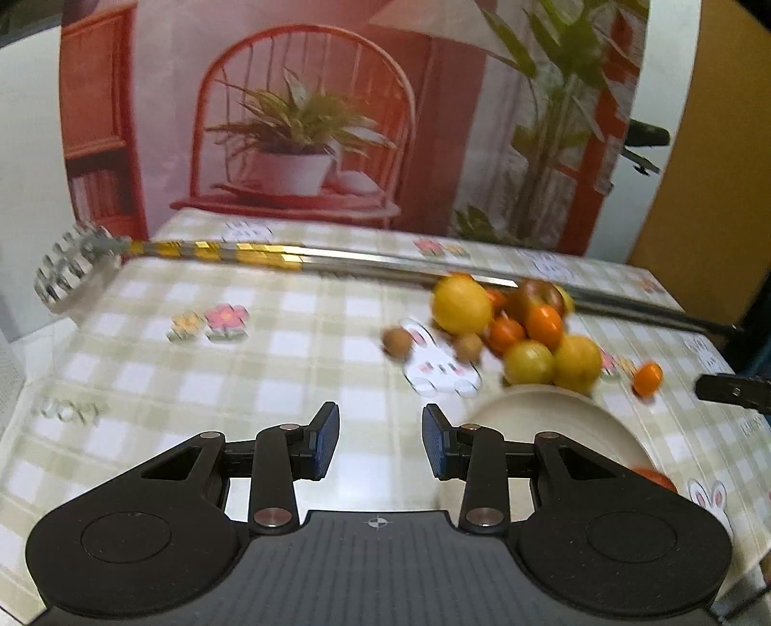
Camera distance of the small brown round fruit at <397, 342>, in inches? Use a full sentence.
From where the picture was taken, the small brown round fruit at <397, 342> is about 12.4 in away.
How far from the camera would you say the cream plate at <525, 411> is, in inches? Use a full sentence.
Along the camera's viewing axis, the cream plate at <525, 411> is 10.8 in out.
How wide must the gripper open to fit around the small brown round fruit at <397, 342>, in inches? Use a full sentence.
Edge to edge, the small brown round fruit at <397, 342> spans 1.1 in.
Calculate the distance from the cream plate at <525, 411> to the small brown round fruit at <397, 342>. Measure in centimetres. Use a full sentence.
The distance from the cream plate at <525, 411> to the small brown round fruit at <397, 342> is 12.6 cm.
